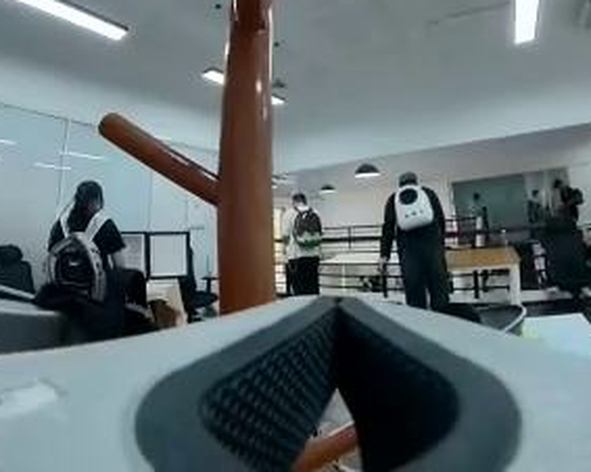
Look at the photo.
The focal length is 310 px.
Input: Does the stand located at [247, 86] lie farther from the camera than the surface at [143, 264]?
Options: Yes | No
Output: No
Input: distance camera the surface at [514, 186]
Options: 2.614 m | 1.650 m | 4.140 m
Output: 4.140 m
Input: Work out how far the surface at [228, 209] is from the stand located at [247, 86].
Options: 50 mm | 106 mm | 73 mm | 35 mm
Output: 73 mm
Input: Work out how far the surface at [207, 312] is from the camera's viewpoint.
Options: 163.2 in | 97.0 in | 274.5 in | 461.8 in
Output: 163.2 in
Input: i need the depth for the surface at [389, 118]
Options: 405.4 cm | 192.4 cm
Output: 405.4 cm
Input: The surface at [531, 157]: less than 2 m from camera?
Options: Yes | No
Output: No
